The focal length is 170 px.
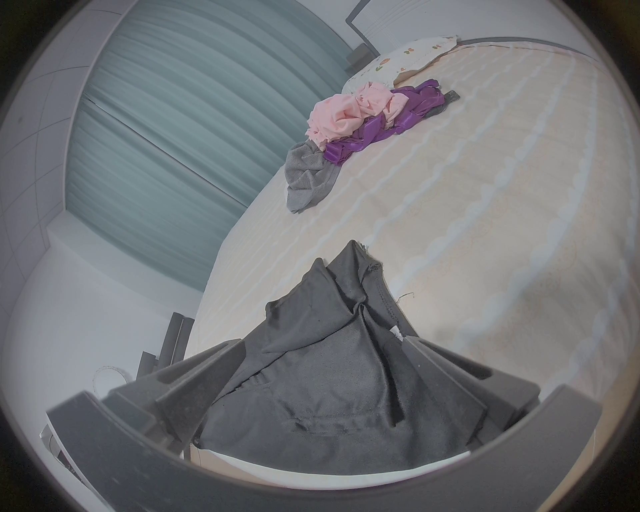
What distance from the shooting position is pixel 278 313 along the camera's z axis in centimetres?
26.5

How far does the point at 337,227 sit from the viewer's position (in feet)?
0.939

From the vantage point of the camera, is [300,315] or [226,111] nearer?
[300,315]

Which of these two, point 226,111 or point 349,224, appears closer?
point 349,224

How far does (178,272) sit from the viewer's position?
2.044 m

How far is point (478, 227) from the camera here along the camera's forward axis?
0.125 meters

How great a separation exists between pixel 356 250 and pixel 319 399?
177mm

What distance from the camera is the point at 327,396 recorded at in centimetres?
14.2

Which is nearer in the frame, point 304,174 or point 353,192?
point 353,192

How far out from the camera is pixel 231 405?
224 mm

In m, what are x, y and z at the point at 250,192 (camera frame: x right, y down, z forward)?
(-0.672, -0.611, 1.549)

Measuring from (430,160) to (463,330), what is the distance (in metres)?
0.225

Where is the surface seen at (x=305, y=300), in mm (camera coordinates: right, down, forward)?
(-19, 62, 235)

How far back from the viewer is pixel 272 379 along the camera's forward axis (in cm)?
20.3

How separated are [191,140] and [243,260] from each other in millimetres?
1441

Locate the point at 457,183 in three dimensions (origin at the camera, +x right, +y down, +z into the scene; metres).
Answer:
(0.161, -0.085, 0.158)

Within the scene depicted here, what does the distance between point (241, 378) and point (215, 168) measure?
5.587ft

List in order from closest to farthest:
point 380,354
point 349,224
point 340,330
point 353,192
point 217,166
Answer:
point 380,354 → point 340,330 → point 349,224 → point 353,192 → point 217,166

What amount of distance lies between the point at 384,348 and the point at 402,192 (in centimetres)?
19.7

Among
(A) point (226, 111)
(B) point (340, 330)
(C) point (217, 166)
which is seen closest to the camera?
(B) point (340, 330)

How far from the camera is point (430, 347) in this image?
0.069 m

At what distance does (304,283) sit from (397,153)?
27.8 cm

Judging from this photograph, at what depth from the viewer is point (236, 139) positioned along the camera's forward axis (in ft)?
4.022
